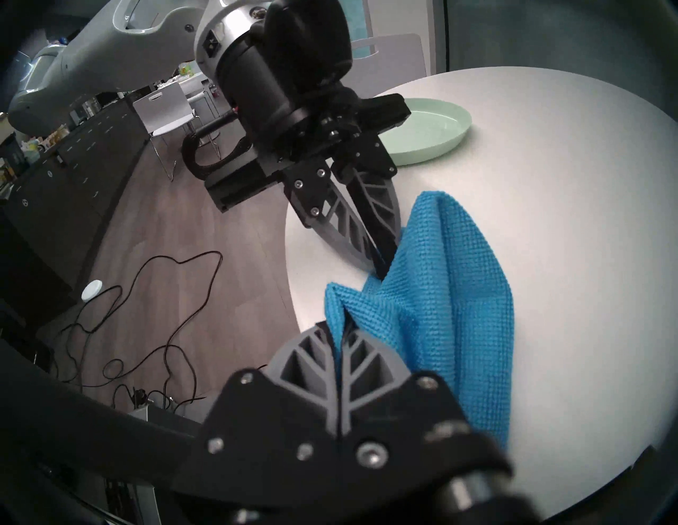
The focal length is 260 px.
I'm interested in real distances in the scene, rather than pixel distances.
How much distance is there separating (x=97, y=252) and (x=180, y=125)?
1288mm

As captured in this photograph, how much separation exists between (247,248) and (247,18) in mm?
1401

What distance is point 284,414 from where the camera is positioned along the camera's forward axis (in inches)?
2.39

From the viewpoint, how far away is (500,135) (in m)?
0.287

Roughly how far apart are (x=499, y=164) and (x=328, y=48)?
226mm

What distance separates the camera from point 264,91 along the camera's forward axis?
13.4 centimetres

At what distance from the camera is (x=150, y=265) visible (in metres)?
1.530

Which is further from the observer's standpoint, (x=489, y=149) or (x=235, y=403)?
(x=489, y=149)

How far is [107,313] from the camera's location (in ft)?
4.303

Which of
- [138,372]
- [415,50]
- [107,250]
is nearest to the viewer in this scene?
[415,50]

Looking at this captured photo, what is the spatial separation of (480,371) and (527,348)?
42 mm

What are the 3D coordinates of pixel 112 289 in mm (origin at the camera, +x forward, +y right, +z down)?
(1448, -1420, 210)

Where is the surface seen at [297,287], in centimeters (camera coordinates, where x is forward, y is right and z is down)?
(19.2, -2.9, 2.3)

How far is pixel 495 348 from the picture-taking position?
11.3 cm

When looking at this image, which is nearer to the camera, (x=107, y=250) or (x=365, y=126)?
(x=365, y=126)

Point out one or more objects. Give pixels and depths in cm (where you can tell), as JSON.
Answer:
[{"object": "napkin", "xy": [450, 301]}, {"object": "mint-green plate", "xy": [429, 135], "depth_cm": 31.1}]

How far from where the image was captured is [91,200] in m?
1.910

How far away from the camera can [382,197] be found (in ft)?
0.562
